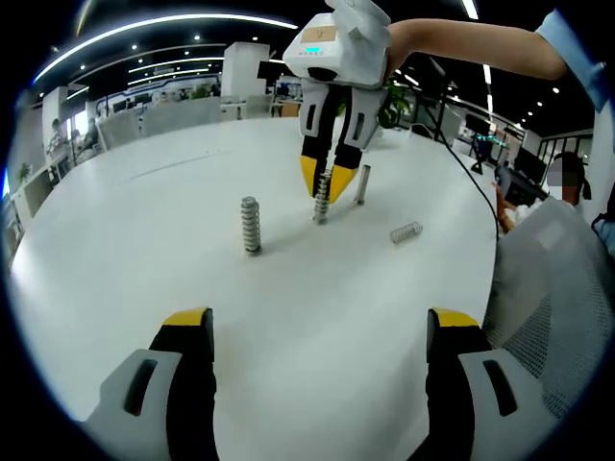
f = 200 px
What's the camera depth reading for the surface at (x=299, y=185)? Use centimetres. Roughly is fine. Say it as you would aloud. Thirty-three centimetres
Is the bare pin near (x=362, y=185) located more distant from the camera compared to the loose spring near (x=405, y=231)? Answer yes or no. Yes
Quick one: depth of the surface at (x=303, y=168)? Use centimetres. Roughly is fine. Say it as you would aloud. Twenty-two centimetres
